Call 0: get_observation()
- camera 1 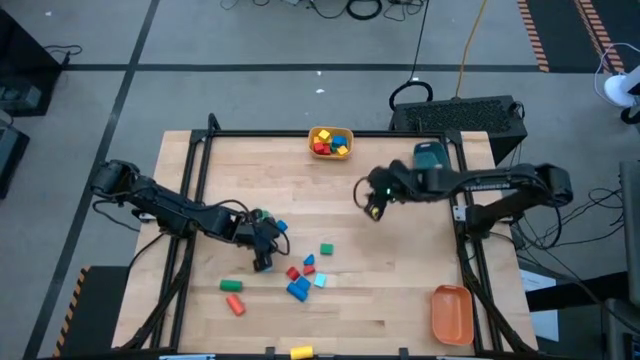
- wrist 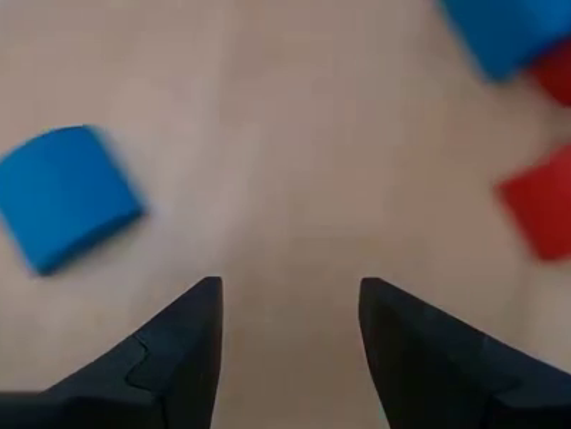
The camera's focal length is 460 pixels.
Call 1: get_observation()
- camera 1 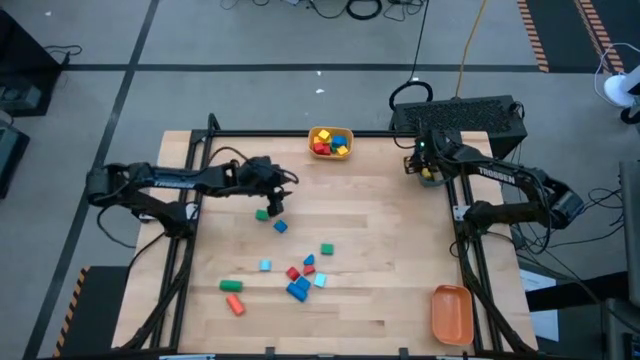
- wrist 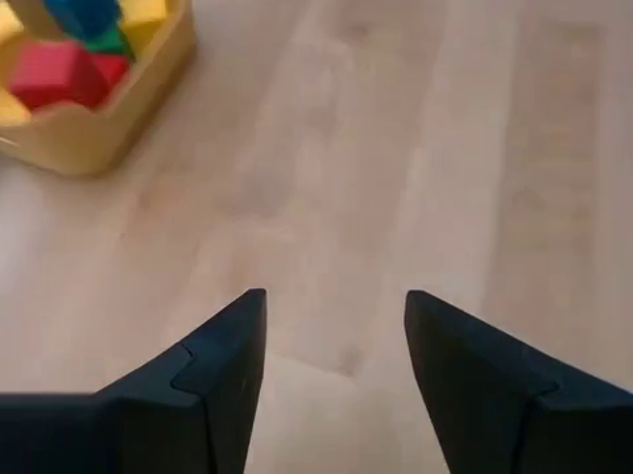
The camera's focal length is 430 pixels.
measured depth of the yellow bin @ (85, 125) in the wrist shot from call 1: 21cm.
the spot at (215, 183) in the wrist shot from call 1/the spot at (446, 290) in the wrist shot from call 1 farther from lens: The spot at (215, 183) in the wrist shot from call 1.
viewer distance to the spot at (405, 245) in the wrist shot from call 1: 21cm.
